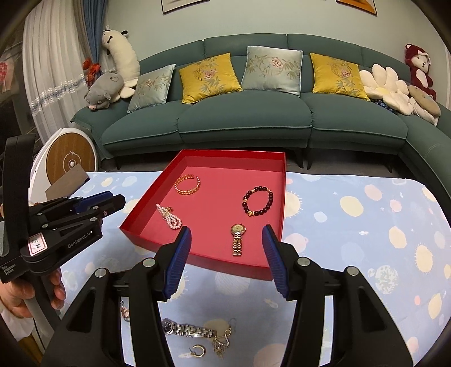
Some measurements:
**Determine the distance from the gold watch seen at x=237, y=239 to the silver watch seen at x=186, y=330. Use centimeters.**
Around 15.1 centimeters.

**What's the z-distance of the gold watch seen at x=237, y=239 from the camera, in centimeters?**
Roughly 24.7 centimeters.

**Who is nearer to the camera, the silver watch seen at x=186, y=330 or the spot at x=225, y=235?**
Pretty sure it's the silver watch seen at x=186, y=330.

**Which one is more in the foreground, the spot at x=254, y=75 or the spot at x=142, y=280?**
The spot at x=142, y=280 is nearer the lens.

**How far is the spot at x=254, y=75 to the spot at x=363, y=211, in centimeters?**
110.6 centimeters

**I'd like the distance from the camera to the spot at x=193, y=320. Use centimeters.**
16.4 centimeters or so.

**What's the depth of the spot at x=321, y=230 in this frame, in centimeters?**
It's 23.8 centimeters away.

